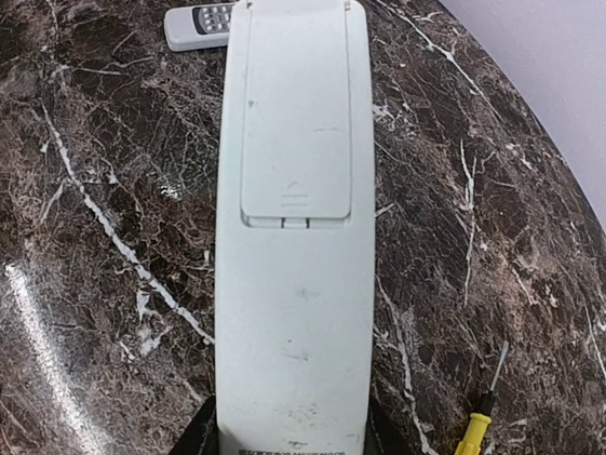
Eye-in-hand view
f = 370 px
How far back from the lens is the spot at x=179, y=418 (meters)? around 0.210 meters
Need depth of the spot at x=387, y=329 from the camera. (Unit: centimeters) around 26.6 centimeters
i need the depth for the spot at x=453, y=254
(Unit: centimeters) around 30.4 centimeters
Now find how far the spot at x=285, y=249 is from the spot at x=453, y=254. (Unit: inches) around 10.4 inches
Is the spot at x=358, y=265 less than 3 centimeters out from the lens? nope
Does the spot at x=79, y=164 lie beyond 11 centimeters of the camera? yep
